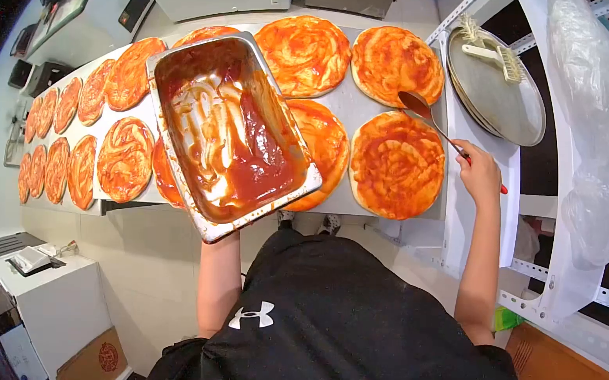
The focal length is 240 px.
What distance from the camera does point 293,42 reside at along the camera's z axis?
509 millimetres

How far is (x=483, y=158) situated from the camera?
1.025 ft

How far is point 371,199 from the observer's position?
0.496 metres

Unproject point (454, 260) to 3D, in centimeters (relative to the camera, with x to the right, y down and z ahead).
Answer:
(34.1, 15.8, 45.4)

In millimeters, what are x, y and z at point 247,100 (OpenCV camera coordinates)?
(-86, -133, 333)

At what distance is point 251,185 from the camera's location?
0.312 metres

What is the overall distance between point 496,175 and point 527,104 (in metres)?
0.375

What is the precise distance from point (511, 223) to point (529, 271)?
5.93 inches

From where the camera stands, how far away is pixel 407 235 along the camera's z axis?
843mm

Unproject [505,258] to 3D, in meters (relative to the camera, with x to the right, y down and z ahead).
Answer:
(0.563, 0.184, 0.482)

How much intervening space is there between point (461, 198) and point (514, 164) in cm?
24.4

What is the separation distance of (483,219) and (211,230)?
38.2cm

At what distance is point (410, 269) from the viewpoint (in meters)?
1.389

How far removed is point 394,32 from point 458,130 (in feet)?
1.022

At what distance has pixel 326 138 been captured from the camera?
498 mm

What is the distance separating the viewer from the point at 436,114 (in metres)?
0.549

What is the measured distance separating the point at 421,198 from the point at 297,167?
1.114ft

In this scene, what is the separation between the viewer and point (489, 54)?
400 mm
